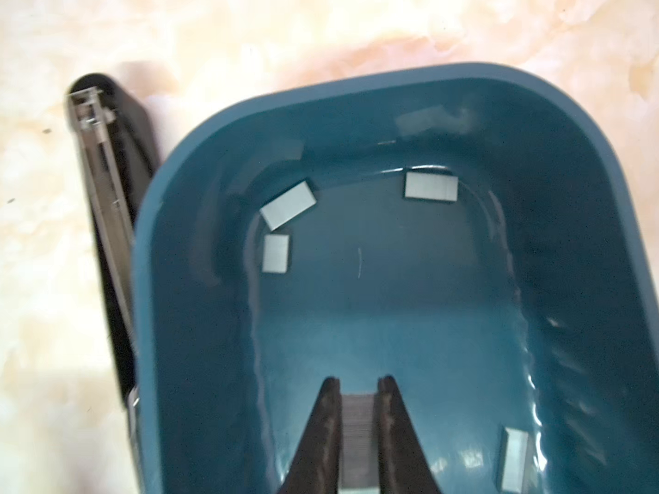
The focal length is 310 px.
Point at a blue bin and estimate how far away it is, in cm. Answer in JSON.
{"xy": [489, 298], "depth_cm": 15.9}
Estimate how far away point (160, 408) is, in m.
0.10
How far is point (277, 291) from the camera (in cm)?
15.9
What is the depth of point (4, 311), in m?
0.17
